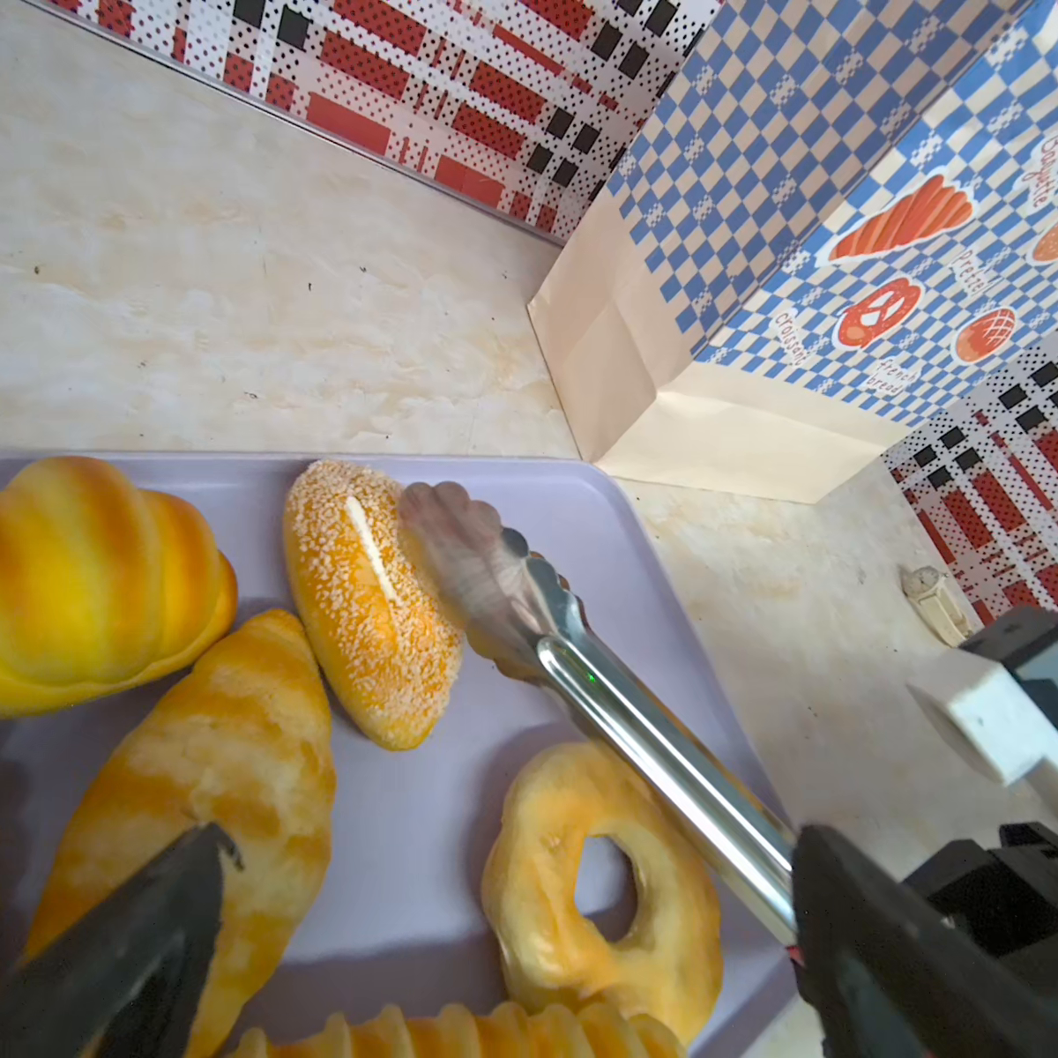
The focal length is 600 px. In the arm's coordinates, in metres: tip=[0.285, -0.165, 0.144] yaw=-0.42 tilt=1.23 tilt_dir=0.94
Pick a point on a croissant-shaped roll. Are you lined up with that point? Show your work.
Croissant-shaped roll: at (216, 778)
Spot straight below the gripper: (288, 967)
Gap right in the picture ≈ -0.038 m
Gap up in the picture ≈ 0.032 m
Picture right, in the arm's axes = (cos(yaw), sin(yaw)) = (cos(-0.42), sin(-0.42)) = (0.913, -0.408)
Picture up, in the arm's axes = (-sin(yaw), cos(yaw)) = (0.408, 0.913)
Move = gap right * picture right + gap up * picture up = -0.038 * (0.913, -0.408) + 0.032 * (0.408, 0.913) = (-0.022, 0.045) m
Target = tip + move = (0.285, -0.165) + (-0.022, 0.045) = (0.263, -0.120) m
Length of the move = sqrt((-0.022)^2 + 0.045^2) = 0.050 m
Lined up (within 0.02 m)? 0.050 >= 0.02, so no
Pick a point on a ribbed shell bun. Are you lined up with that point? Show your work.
Ribbed shell bun: at (42, 587)
Spot straight below the gripper: (288, 967)
Gap right in the picture ≈ -0.092 m
Gap up in the picture ≈ 0.065 m
Picture right, in the arm's axes = (cos(yaw), sin(yaw)) = (cos(-0.42), sin(-0.42)) = (0.913, -0.408)
Picture up, in the arm's axes = (-sin(yaw), cos(yaw)) = (0.408, 0.913)
Move = gap right * picture right + gap up * picture up = -0.092 * (0.913, -0.408) + 0.065 * (0.408, 0.913) = (-0.057, 0.097) m
Target = tip + move = (0.285, -0.165) + (-0.057, 0.097) = (0.228, -0.068) m
Length of the move = sqrt((-0.057)^2 + 0.097^2) = 0.113 m
Lined up (within 0.02 m)? 0.113 >= 0.02, so no
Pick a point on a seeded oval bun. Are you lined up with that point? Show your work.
Seeded oval bun: at (368, 605)
Spot straight below the gripper: (288, 967)
Gap right in the picture ≈ -0.007 m (measured in the arm's xy plane; from this camera angle, the point appears right of the landing spot)
Gap up in the picture ≈ 0.089 m
Picture right, in the arm's axes = (cos(yaw), sin(yaw)) = (cos(-0.42), sin(-0.42)) = (0.913, -0.408)
Picture up, in the arm's axes = (-sin(yaw), cos(yaw)) = (0.408, 0.913)
Move = gap right * picture right + gap up * picture up = -0.007 * (0.913, -0.408) + 0.089 * (0.408, 0.913) = (0.030, 0.084) m
Target = tip + move = (0.285, -0.165) + (0.030, 0.084) = (0.315, -0.081) m
Length of the move = sqrt(0.030^2 + 0.084^2) = 0.089 m
Lined up (within 0.02 m)? 0.089 >= 0.02, so no
